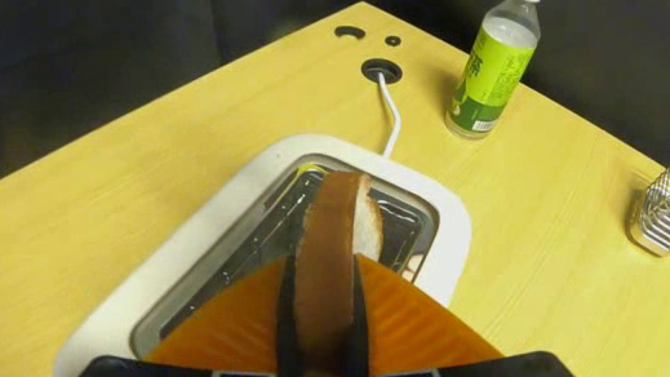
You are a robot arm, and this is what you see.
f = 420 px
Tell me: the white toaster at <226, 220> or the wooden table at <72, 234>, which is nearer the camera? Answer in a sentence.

It's the white toaster.

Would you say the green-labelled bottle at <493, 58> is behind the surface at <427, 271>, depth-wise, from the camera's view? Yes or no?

yes

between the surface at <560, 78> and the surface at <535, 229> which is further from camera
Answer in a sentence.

The surface at <560, 78> is deeper.

